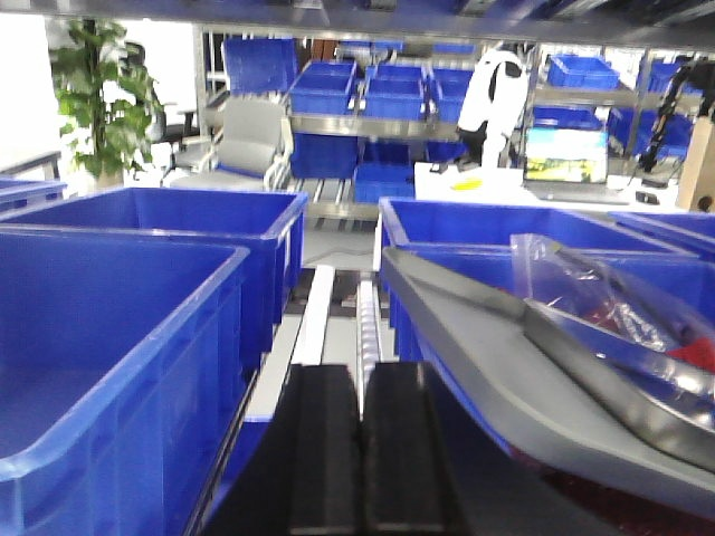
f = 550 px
**Question:** camera to the roller track @ (368, 317) distance pls
Report lengths in inches. Roughly is fine. Leave out the unit. It may not be in the frame, in which case answer 'n/a'.
**Answer:** 33

